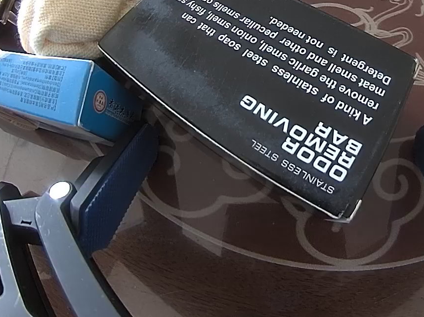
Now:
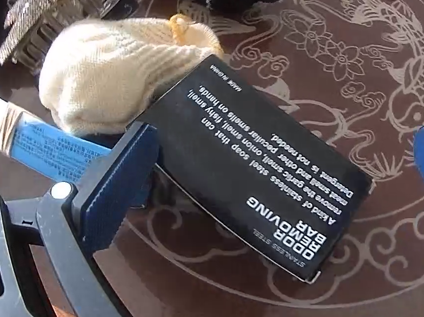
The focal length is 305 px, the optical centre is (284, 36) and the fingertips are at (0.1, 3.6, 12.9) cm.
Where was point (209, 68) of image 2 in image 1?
out of view
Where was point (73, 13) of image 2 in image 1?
out of view
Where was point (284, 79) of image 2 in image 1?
out of view
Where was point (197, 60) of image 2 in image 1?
out of view
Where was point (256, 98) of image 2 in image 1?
out of view
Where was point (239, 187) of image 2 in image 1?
[230, 84]
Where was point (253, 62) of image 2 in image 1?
out of view
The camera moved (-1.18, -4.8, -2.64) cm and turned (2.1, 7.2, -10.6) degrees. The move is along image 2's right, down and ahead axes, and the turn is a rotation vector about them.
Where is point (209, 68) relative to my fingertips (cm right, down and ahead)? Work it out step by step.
Same point in image 1: out of view, so can't triangulate
Estimated depth ≈ 14.2 cm
Right of the camera = (x - centre x) × depth / focal length = (209 - 284) × 14.2 / 305 = -3.5 cm
Down from the camera = (y - centre y) × depth / focal length = (68 - 36) × 14.2 / 305 = 1.5 cm
From the fingertips = (right, down, depth) - fingertips = (-3.5, 1.5, 14.2) - (0.1, 3.6, 12.9) = (-3.6, -2.1, 1.3) cm
Would closing now pinch that exact spot? no
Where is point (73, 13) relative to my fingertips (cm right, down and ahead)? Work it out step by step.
Same point in image 1: out of view, so can't triangulate
Estimated depth ≈ 13.8 cm
Right of the camera ≈ -11.6 cm
Down from the camera ≈ -1.3 cm
From the fingertips = (right, down, depth) - fingertips = (-11.6, -1.3, 13.8) - (0.1, 3.6, 12.9) = (-11.7, -4.9, 0.9) cm
Would closing now pinch that exact spot? no
